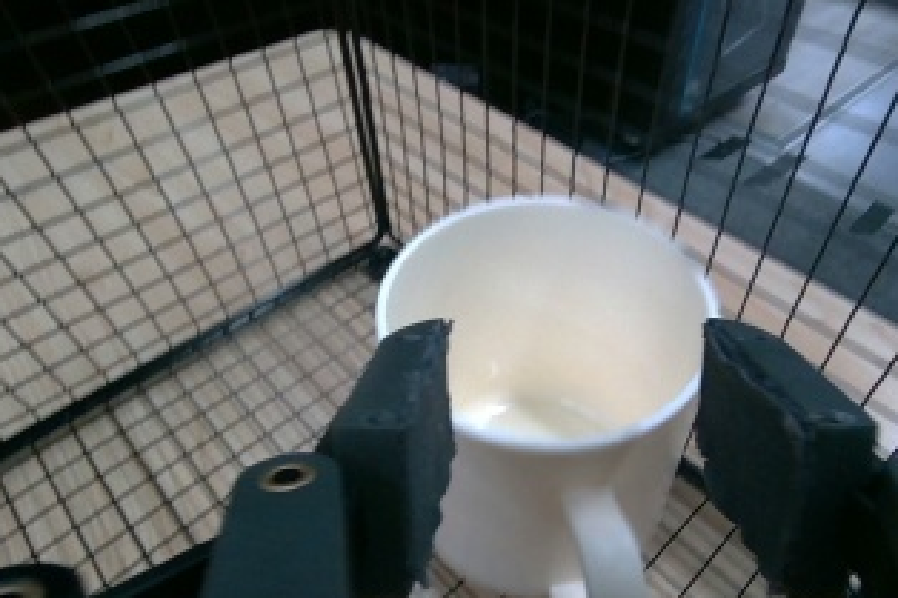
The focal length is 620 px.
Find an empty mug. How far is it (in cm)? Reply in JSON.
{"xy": [550, 316], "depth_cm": 20.0}
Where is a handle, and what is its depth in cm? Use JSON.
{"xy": [602, 582], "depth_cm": 12.0}
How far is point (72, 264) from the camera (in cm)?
30.1
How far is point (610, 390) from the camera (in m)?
0.207
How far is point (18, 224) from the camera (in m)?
0.323
